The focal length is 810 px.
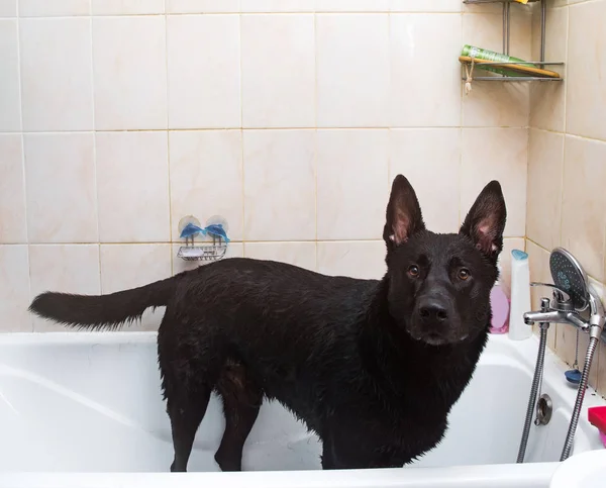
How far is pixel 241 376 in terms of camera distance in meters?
2.12

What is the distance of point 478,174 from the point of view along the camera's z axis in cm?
255

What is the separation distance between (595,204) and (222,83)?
1.15 metres

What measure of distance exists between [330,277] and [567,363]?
0.71 meters

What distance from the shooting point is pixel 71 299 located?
2270 mm

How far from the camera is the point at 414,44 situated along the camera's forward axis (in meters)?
2.48

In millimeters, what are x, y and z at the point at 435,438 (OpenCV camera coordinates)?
(294, 431, 1795)

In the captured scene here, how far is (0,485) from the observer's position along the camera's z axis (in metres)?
1.55

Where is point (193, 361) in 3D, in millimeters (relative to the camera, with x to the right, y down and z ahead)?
(-279, 298, 2066)

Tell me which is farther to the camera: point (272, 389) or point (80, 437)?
point (80, 437)

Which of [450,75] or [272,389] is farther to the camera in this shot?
[450,75]

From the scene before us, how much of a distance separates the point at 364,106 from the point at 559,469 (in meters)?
1.64

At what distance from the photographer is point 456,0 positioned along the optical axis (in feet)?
8.08

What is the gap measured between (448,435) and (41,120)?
1.56 m

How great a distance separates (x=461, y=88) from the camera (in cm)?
251

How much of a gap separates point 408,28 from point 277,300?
101 cm

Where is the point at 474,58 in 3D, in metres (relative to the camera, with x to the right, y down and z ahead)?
(0.50, -0.54, 2.38)

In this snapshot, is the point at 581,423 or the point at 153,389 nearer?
the point at 581,423

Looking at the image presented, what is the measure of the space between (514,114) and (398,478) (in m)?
1.36

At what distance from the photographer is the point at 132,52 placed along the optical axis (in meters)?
2.47

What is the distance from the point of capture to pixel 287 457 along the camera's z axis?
8.02 ft
